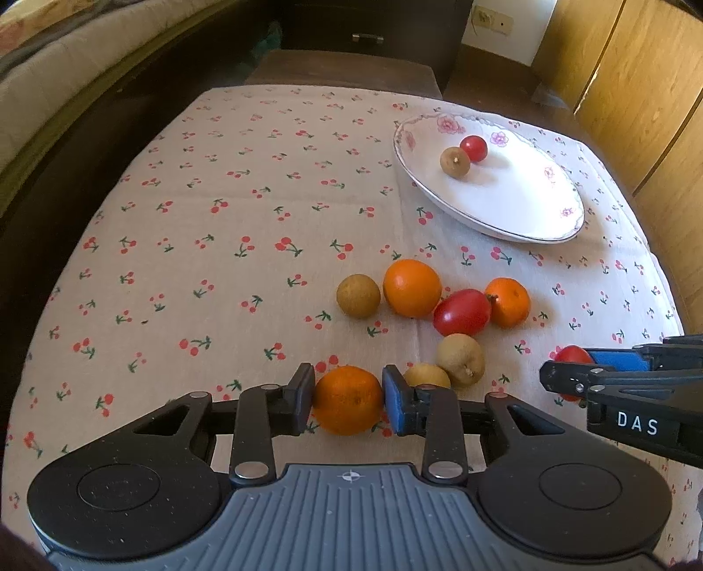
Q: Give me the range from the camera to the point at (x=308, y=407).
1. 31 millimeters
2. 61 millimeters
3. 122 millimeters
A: 3
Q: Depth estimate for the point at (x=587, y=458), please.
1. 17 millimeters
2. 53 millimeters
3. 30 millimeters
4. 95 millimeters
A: 2
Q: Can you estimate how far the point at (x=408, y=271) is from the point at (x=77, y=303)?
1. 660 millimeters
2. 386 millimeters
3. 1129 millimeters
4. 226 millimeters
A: 4
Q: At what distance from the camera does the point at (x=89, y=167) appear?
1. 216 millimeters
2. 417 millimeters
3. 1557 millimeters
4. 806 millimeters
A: 1
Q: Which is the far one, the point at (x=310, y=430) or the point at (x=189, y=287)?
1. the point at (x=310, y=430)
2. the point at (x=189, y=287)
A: 2
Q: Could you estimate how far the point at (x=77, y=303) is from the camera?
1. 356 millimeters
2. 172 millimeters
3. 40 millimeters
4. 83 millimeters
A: 2
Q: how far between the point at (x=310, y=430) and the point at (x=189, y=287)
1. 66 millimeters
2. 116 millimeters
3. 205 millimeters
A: 2
